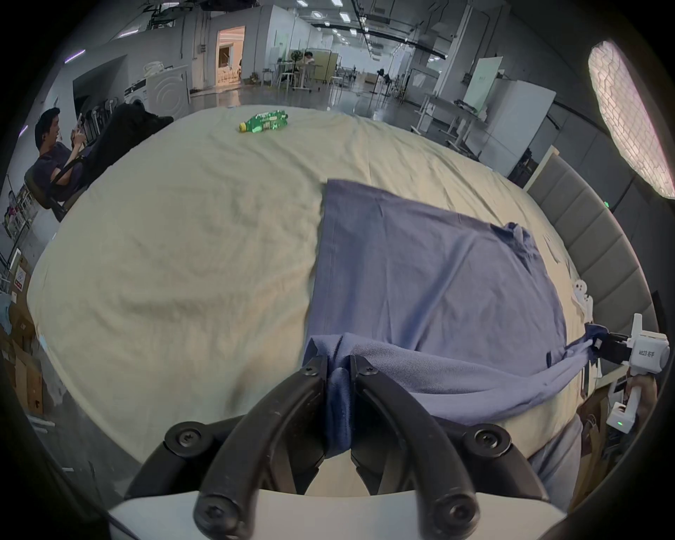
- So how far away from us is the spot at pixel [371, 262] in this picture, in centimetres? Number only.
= 26.8
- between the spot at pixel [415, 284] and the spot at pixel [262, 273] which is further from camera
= spot at pixel [415, 284]
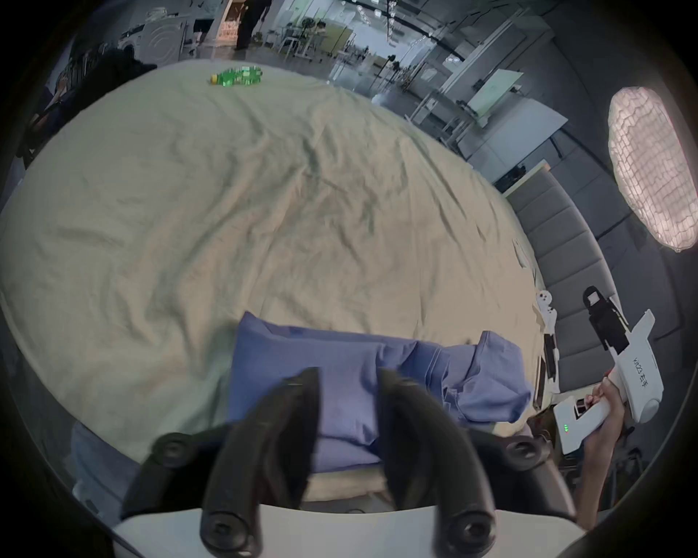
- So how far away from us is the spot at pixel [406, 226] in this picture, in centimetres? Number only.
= 32.3
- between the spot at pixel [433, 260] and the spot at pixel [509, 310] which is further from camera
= spot at pixel [509, 310]
